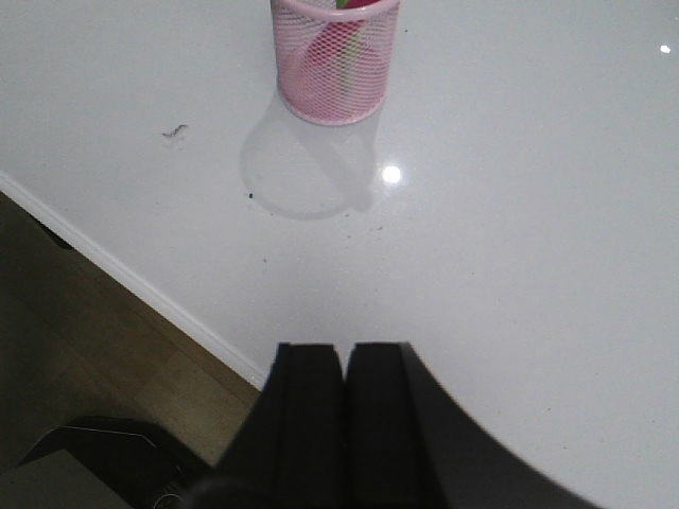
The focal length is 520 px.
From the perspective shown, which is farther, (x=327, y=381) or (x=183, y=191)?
(x=183, y=191)

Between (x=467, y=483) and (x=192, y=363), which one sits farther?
(x=192, y=363)

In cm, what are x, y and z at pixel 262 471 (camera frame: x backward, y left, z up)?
(-7.6, 1.1, -3.3)

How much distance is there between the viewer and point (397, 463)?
0.08m

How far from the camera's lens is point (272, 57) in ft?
1.31

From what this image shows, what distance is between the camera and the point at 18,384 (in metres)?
1.04

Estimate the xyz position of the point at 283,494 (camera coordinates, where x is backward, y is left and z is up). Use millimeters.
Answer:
(-71, 7, -34)

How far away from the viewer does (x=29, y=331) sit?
3.573ft

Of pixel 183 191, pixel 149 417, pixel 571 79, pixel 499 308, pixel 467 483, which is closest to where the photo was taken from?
pixel 467 483

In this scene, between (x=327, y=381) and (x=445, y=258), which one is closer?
(x=327, y=381)

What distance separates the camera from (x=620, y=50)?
1.345 ft

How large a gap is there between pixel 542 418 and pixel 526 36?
11.39 inches

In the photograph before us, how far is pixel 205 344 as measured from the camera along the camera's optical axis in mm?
303

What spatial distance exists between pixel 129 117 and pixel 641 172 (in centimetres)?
35.7

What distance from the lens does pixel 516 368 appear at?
30.0cm

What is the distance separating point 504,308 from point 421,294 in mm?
50

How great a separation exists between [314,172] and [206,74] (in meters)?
0.12

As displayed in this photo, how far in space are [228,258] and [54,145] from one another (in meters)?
0.15

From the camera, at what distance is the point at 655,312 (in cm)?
31.7

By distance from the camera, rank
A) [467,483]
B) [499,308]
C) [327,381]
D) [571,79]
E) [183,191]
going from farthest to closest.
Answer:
[571,79] > [183,191] > [499,308] > [327,381] > [467,483]

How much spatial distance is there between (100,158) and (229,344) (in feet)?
0.53

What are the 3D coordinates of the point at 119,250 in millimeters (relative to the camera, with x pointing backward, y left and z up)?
(-327, 135, -5)

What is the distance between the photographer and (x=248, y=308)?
1.025 feet
